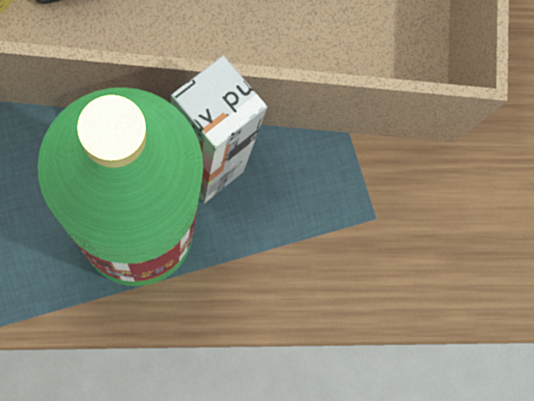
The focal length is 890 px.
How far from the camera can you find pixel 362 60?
75.0 centimetres

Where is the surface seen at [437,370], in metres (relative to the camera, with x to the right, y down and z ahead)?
(0.267, 0.266, 1.391)

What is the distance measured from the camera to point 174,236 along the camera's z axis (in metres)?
0.514

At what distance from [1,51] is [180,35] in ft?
0.587

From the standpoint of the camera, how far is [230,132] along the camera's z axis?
0.535m

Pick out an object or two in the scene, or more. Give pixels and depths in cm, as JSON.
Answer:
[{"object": "box", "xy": [221, 122], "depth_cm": 53.6}]

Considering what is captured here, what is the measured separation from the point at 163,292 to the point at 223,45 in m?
0.210

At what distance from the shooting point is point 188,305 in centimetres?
70.0

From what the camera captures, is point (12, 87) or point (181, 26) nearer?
point (12, 87)

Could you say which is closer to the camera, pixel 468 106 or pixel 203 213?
pixel 468 106

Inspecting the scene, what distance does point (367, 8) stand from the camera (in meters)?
0.759

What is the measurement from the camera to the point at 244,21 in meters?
0.746

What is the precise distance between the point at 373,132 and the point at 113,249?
315 millimetres

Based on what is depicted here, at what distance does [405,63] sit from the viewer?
75.4cm

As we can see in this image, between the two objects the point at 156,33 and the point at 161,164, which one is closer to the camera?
the point at 161,164

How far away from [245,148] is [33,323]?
22.0 cm

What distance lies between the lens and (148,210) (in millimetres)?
453

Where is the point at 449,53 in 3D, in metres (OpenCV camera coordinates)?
(0.155, -0.126, 0.758)
